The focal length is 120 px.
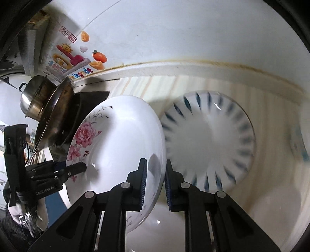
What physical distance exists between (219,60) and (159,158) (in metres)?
0.226

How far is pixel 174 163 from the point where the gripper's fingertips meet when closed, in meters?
0.091

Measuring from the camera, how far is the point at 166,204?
18.9cm

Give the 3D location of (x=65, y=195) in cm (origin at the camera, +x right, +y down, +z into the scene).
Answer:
(-35.4, 25.6, 32.2)

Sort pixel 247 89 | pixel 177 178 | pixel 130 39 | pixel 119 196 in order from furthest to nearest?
pixel 130 39, pixel 247 89, pixel 177 178, pixel 119 196

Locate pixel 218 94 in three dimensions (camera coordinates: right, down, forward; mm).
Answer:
(129, -74, 207)

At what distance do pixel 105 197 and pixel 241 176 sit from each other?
0.654ft

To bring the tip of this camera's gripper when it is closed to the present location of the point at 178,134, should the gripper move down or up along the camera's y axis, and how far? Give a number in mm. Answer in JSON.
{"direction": "up", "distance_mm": 30}

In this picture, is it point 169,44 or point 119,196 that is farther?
point 169,44

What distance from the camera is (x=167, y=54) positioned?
0.235 m

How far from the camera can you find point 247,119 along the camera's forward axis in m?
0.171

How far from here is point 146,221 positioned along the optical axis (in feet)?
0.619

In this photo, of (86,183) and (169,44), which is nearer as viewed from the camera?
(86,183)

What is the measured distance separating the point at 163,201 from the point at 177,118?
0.537 ft

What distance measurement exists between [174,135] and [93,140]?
0.152 metres

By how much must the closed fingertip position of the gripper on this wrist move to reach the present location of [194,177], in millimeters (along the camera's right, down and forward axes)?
(68, 43, 57)

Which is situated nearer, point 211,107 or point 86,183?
point 86,183

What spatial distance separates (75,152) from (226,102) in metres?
0.305

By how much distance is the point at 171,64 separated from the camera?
249 millimetres

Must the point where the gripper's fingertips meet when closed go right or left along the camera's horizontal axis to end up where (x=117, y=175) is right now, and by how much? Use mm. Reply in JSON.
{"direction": "left", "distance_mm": 53}

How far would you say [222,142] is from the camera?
0.607 feet

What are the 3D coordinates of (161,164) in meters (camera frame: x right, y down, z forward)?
(0.006, 0.029, 0.100)

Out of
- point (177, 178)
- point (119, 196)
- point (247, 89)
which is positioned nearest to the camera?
point (119, 196)

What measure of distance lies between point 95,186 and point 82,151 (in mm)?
70

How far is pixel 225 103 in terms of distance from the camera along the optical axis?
0.200m

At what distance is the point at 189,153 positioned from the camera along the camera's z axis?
0.671ft

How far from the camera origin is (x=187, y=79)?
10.30 inches
